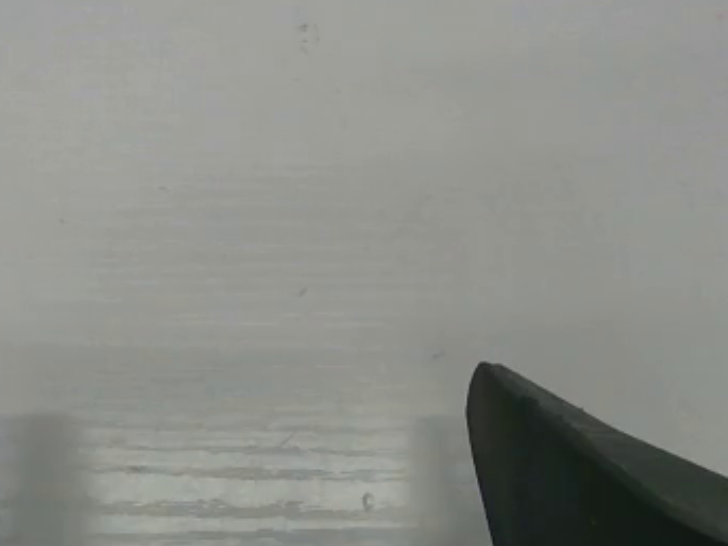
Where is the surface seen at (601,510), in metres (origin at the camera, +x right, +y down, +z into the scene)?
(0.026, 0.027, 0.097)

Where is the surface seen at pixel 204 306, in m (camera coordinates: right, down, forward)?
(-0.036, 0.008, 0.183)

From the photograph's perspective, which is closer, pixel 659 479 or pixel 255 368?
pixel 659 479

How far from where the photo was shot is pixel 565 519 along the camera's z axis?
0.351ft

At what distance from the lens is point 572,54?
0.22m

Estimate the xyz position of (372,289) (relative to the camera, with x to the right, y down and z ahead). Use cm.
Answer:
(0.1, 0.4, 18.9)

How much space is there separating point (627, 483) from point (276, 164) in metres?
0.12

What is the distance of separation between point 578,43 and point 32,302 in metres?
0.15

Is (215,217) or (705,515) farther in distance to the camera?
(215,217)

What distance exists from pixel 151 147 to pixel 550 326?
10.1 cm

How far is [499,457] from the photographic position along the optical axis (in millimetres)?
135

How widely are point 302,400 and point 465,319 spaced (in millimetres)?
41

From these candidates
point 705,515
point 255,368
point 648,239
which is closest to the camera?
point 705,515

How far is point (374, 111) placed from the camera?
0.673ft

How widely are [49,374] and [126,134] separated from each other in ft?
0.20

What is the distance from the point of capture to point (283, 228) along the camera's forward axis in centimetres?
19.2

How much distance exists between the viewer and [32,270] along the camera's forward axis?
18.2 centimetres

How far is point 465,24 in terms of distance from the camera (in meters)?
0.22

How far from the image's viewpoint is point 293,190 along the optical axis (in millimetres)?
195

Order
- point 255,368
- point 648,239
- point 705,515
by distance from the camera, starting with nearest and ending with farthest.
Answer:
point 705,515, point 255,368, point 648,239

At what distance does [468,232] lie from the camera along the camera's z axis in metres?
0.20
